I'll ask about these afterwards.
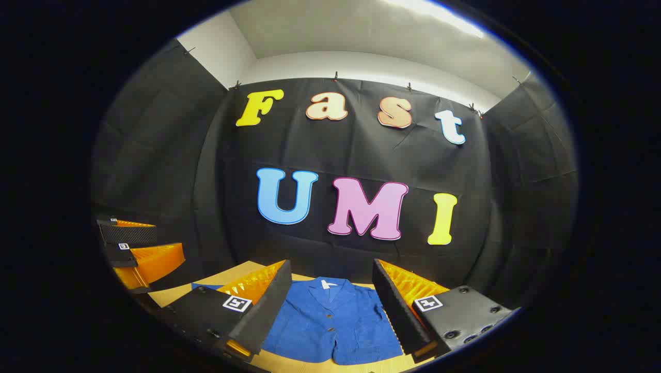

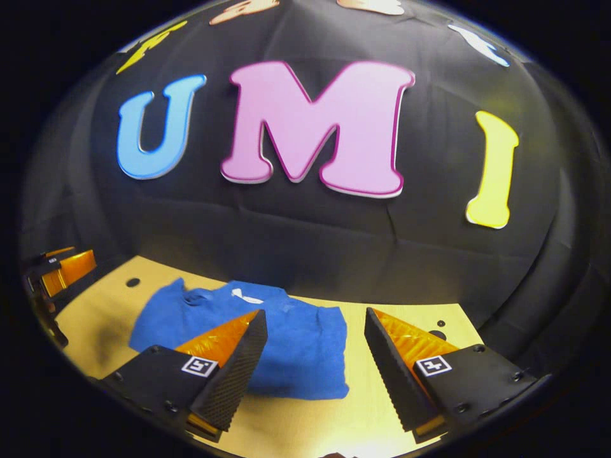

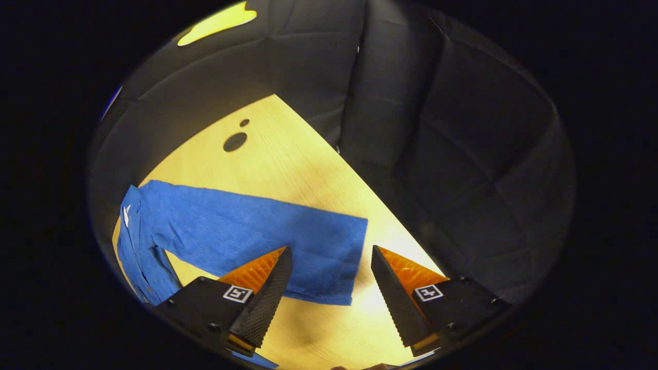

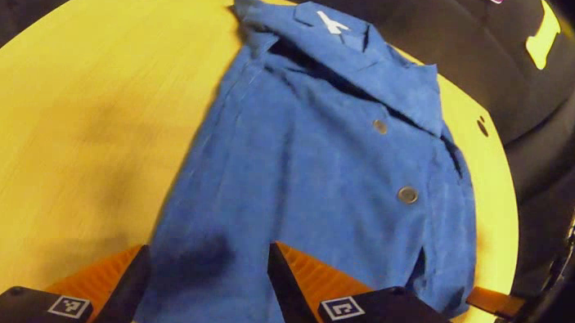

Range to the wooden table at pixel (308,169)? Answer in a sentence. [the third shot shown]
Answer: I'd estimate 21.6 centimetres.
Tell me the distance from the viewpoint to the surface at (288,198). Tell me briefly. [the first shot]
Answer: Estimated at 78.5 centimetres.
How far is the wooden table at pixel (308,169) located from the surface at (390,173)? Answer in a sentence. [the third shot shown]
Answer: It's about 52.1 centimetres.
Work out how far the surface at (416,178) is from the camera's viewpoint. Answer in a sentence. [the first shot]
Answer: The camera is 73.0 centimetres from the surface at (416,178).
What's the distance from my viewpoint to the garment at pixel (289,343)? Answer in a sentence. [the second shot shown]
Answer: It's roughly 30.9 centimetres from the lens.
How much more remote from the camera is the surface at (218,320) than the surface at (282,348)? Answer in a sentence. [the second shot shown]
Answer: It's 6.9 centimetres farther away.
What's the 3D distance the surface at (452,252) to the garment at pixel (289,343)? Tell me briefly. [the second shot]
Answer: Around 41.3 centimetres, point to point.
